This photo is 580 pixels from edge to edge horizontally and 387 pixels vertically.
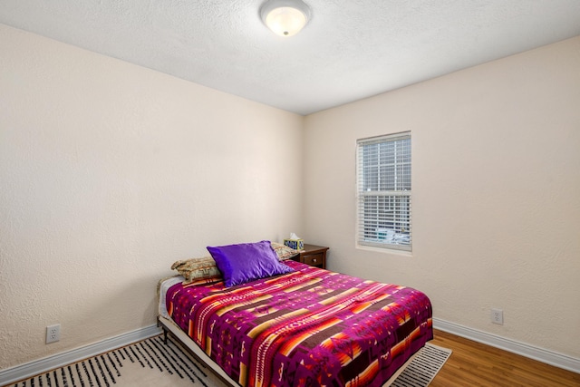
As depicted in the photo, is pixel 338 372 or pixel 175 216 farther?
pixel 175 216

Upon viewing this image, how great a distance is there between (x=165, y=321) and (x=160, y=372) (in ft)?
1.54

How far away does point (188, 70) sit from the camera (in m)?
2.78

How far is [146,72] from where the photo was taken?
9.00 ft

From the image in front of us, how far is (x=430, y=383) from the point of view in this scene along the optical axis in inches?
78.9

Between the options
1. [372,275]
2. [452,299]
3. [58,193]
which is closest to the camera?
[58,193]

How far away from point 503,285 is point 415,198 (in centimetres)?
109

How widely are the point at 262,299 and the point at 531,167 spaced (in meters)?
2.49

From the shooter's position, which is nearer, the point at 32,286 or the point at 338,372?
the point at 338,372

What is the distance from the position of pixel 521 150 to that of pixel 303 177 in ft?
8.45

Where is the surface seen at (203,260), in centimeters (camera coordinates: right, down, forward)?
(-82, 64, 268)

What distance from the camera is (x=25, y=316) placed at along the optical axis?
2.12m

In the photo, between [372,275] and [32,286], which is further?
[372,275]

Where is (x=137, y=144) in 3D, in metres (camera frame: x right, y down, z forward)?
(-1.45, -0.47, 2.68)

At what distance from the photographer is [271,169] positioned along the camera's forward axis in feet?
12.7

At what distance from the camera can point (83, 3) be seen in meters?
1.85

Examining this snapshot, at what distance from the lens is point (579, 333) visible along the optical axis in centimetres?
217

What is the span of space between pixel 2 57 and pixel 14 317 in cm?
191

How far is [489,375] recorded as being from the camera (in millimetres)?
2096

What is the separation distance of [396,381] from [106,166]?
2923 mm

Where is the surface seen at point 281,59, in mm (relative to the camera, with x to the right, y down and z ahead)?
(-78, -1219, 2564)

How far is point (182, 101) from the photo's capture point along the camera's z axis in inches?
118

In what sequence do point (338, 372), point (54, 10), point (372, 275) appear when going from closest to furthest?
1. point (338, 372)
2. point (54, 10)
3. point (372, 275)
